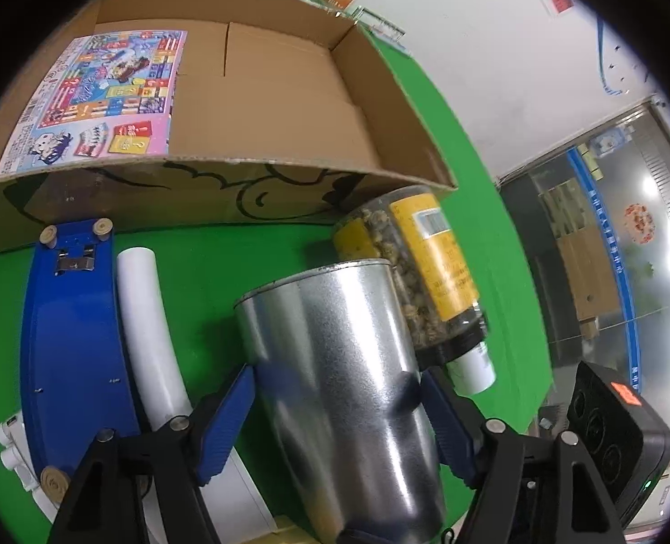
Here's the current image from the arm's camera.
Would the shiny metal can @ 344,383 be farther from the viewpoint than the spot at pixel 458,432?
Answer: yes
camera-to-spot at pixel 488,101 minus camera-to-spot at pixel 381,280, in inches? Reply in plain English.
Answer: 35.5 inches farther.
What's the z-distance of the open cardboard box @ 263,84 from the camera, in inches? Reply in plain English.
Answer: Maybe 9.5 inches.
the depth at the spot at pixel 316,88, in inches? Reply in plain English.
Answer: Maybe 11.2 inches.
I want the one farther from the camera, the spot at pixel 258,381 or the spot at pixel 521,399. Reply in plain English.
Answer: The spot at pixel 521,399 is farther.
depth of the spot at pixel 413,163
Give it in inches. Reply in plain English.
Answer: About 9.9 inches.
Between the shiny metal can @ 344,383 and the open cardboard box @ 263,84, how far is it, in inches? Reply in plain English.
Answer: 11.4 inches or so.
